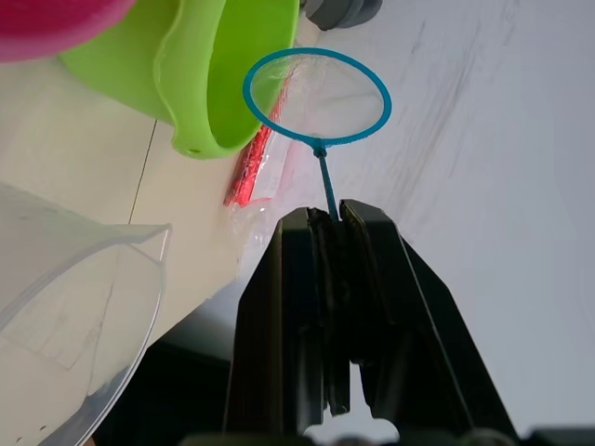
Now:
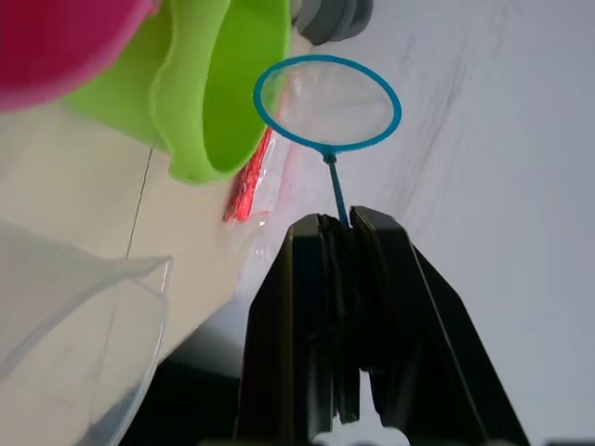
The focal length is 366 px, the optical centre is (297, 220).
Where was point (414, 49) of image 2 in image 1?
[423, 40]
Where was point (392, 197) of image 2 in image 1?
[395, 188]
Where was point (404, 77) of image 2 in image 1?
[412, 68]
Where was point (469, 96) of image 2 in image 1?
[476, 89]
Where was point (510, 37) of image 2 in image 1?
[520, 32]
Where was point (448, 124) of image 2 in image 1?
[454, 117]
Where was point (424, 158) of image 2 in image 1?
[428, 150]
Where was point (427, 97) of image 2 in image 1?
[434, 88]
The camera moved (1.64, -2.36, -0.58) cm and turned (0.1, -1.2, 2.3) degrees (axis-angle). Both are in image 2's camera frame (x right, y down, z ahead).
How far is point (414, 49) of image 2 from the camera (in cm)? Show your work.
Same point in image 1: (423, 40)
Lens distortion: small
Without the rotation = (423, 40) rotated by (-0.1, 1.2, -2.3) degrees = (424, 34)
Parallax in y = 34 - 49 = -15 px
Pixels from centre = 34 - 220 = -186 px
Depth = (focal length * move down - pixels from centre * move ahead) / parallax = (366 * (-2.36) - (-186) * (-0.58)) / (-15) = (-863.76 - 107.88) / (-15) = -971.64 / (-15) = 64.8 cm
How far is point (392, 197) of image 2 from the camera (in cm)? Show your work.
Same point in image 1: (395, 188)
Lens distortion: small
Without the rotation = (395, 188) rotated by (-0.1, 1.2, -2.3) degrees = (402, 184)
Parallax in y = 184 - 197 = -13 px
Pixels from centre = 184 - 220 = -36 px
Depth = (focal length * move down - pixels from centre * move ahead) / parallax = (366 * (-2.36) - (-36) * (-0.58)) / (-13) = (-863.76 - 20.88) / (-13) = -884.64 / (-13) = 68.0 cm
